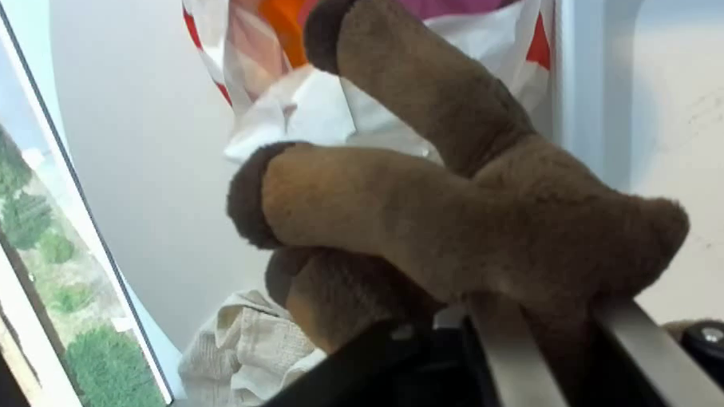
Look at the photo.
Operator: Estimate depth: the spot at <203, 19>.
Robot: 416 mm.
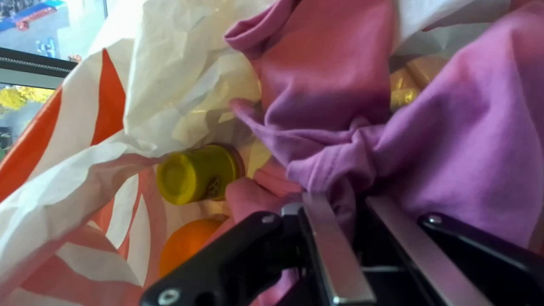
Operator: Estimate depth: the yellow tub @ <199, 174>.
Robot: 221 mm.
